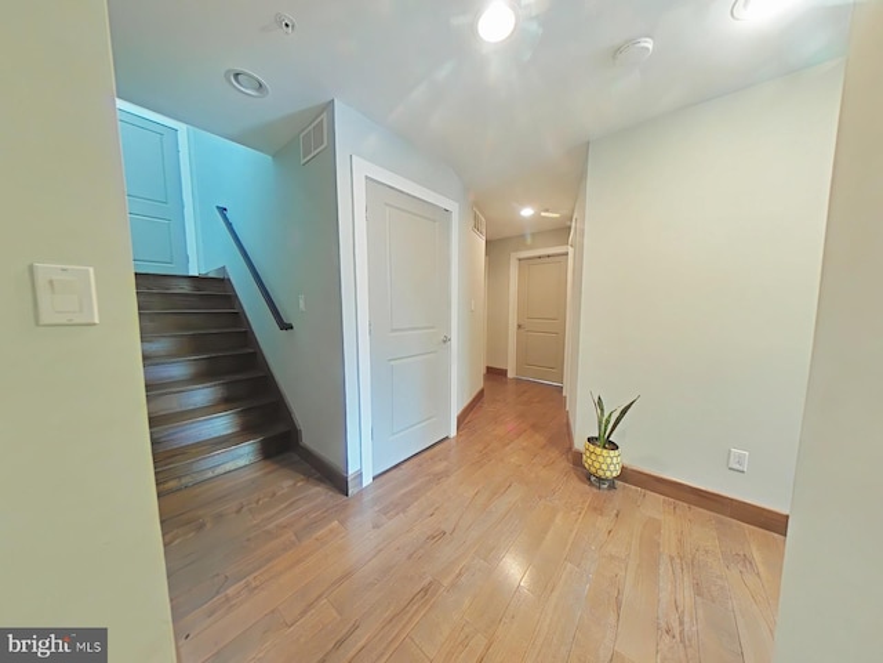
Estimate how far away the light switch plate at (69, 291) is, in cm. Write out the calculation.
Opposite edges: (33, 293), (96, 293)
Actual size ~ 12.8 cm
Apparent size = 96 - 33 = 63 px
Focal length ~ 300 px
Distance = focal length * actual size / apparent size = 300 * 12.8 / 63 = 61.0 cm
